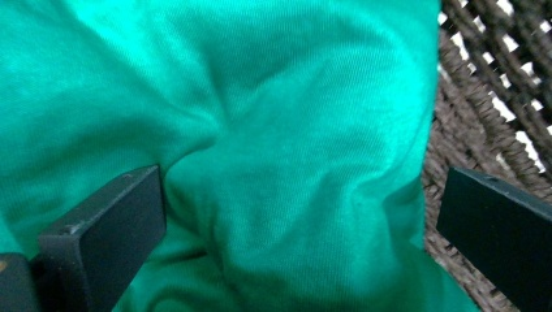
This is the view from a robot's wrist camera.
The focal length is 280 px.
Input: Determine whether pixel [259, 282] is located at a distance greater than 10 cm from the camera. (yes/no)
Output: No
Input: What's the camera depth reading for pixel [366, 238]? Reply in plain English.
Output: It's about 7.2 cm away.
Input: Calculate the distance from pixel [190, 37] to pixel [216, 29]. Reply in plain English.
Output: Best guess: 0.9 cm.
Input: distance camera pixel [335, 14]
Reply in plain English.
Output: It's 7.5 cm away.
Input: Range to pixel [190, 37]? Reply in plain English.
Output: Maybe 8.5 cm.
